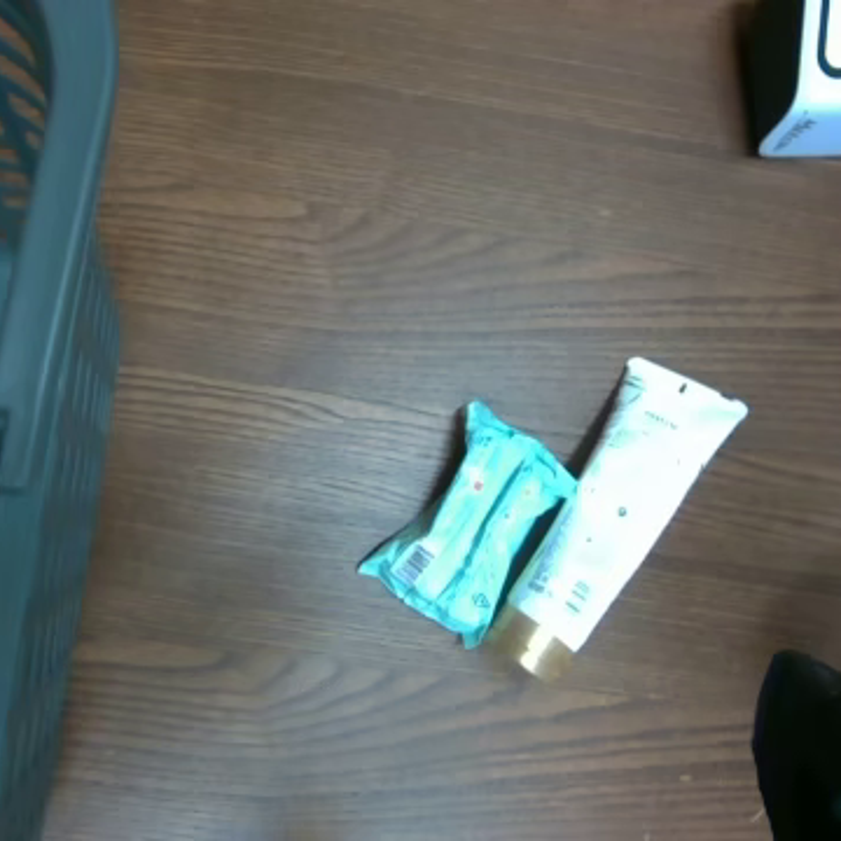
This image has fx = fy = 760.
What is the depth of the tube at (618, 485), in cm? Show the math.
Real size: about 20.4 cm
Edge pixels: (502, 650), (692, 381)
Size in the image = sqrt((692 - 502)^2 + (650 - 381)^2) = 329 px
Distance from the camera = focal length * real size / size in the image = 760 * 20.4 / 329 = 47.1 cm
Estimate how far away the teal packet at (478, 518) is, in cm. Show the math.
Real size: about 12.2 cm
Edge pixels: (416, 610), (532, 440)
Size in the image = sqrt((532 - 416)^2 + (610 - 440)^2) = 206 px
Distance from the camera = focal length * real size / size in the image = 760 * 12.2 / 206 = 45.0 cm
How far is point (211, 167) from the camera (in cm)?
48.9
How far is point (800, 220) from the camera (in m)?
0.526
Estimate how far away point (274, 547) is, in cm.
46.2
